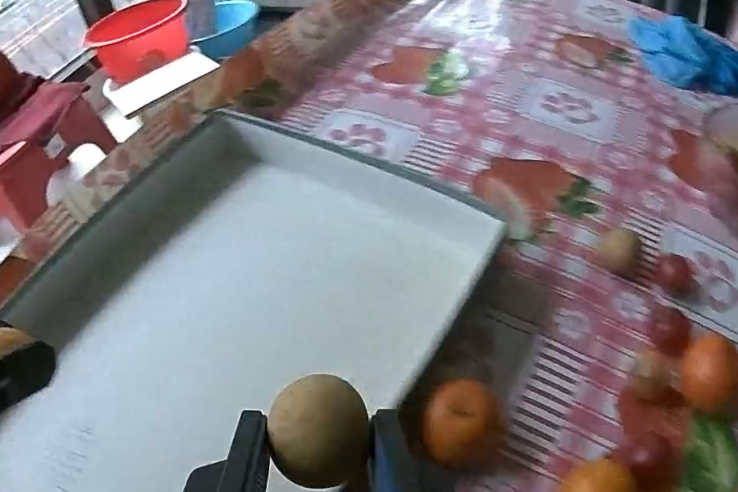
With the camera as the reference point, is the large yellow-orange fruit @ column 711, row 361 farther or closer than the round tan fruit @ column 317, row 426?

farther

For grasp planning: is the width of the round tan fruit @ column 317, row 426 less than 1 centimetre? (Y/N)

N

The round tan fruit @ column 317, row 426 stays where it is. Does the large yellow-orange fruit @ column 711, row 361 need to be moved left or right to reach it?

left

